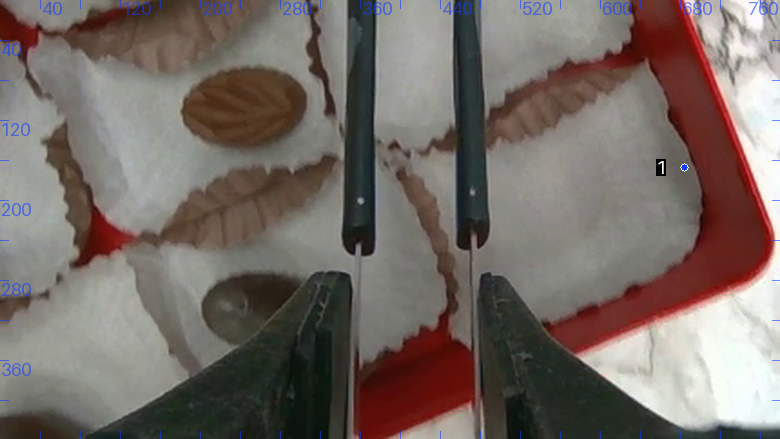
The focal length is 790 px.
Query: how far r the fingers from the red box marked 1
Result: Around 4.6 inches
